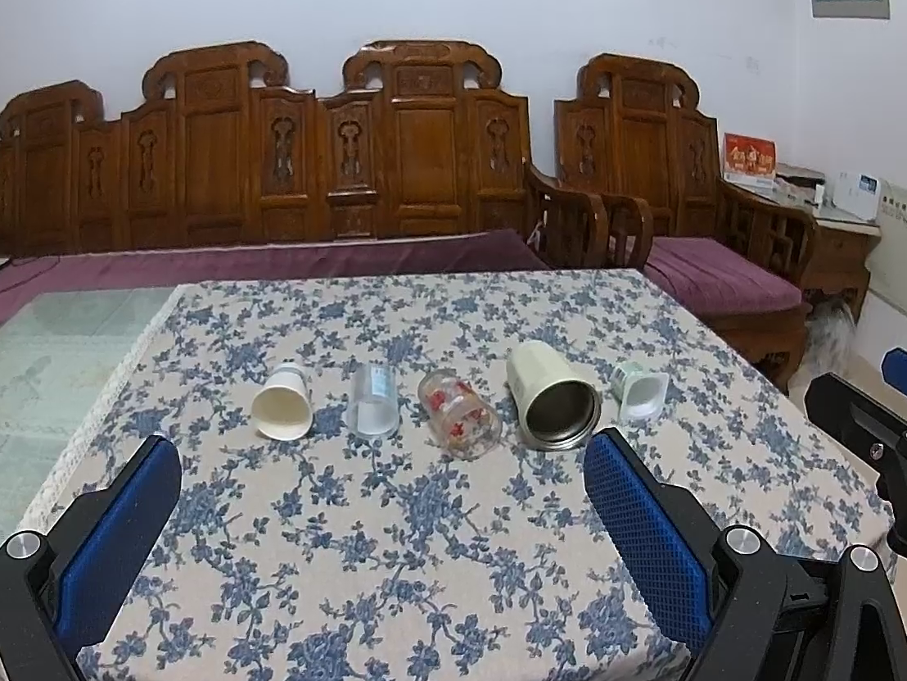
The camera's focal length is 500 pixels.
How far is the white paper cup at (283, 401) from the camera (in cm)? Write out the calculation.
True size ≈ 6.5 cm
Edges: (253, 401), (310, 401)
Size in pixels = 310 - 253 = 57 px
Depth = focal length × true size / size in pixels = 500 × 6.5 / 57 = 57.0 cm
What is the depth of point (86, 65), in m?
1.49
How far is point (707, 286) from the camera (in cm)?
114.8
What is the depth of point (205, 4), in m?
1.45
